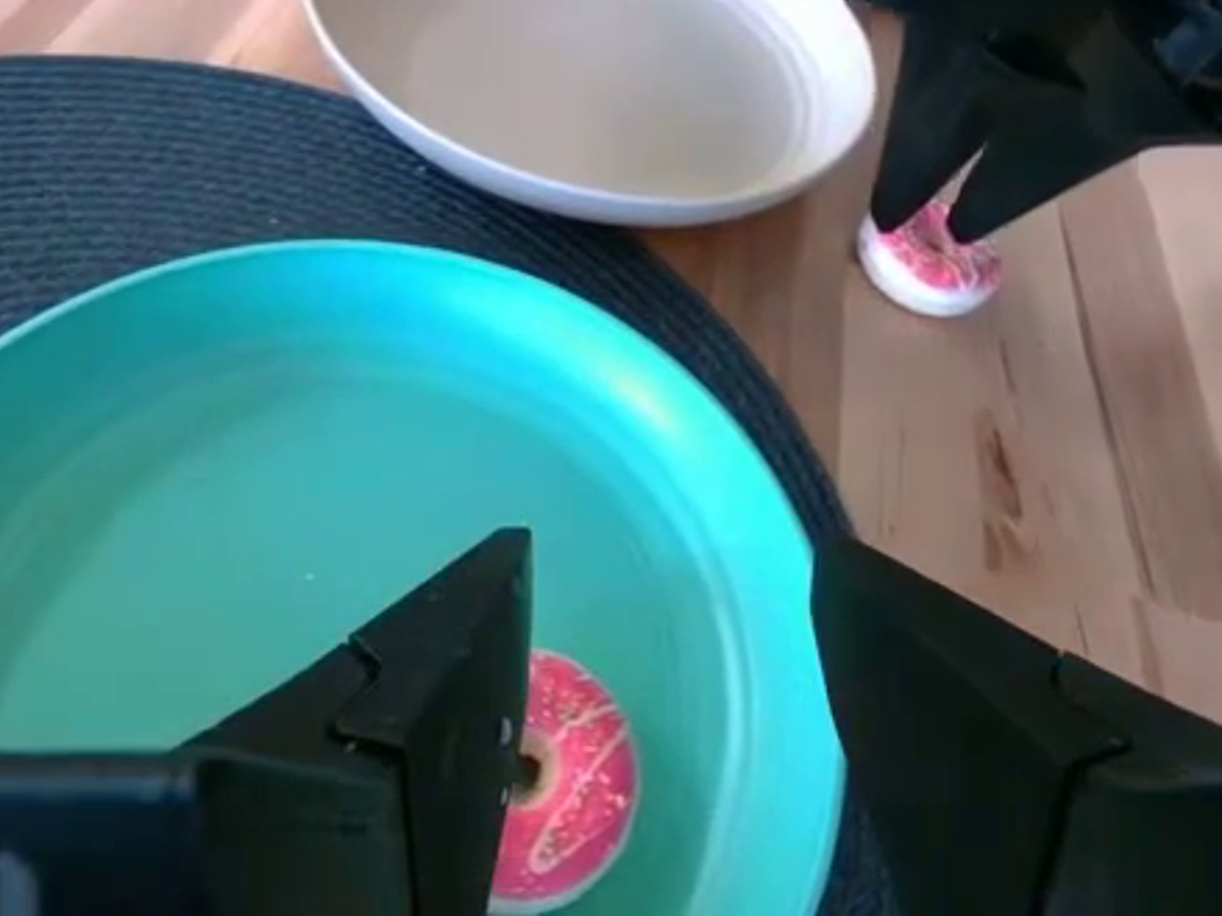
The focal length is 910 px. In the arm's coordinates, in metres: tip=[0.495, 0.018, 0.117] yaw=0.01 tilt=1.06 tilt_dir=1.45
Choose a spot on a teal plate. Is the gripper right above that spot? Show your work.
Teal plate: pixel (132, 471)
Where the gripper would land: (571, 799)
Error right in the picture ≈ -0.102 m
Error up in the picture ≈ 0.068 m
Picture right, in the arm's axes = (cos(yaw), sin(yaw)) = (cos(0.01), sin(0.01)) = (1.000, 0.010)
Picture up, in the arm's axes = (-sin(yaw), cos(yaw)) = (-0.010, 1.000)
Move = error right · picture right + error up · picture up = -0.102 · (1.000, 0.010) + 0.068 · (-0.010, 1.000) = (-0.103, 0.067) m
New position = tip + move = (0.495, 0.018) + (-0.103, 0.067) = (0.392, 0.085) m
Distance to move = √((-0.103)² + 0.067²) = 0.123 m
Lined up (within 0.02 m)? 0.123 ≥ 0.02, so no
